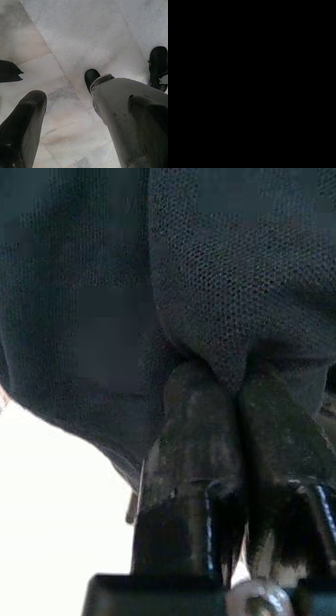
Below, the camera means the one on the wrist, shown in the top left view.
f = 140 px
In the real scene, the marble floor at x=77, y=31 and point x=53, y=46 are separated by 118 millimeters, point to point.
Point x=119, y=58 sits 612 millimeters from the camera.
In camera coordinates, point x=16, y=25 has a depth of 579 millimeters.
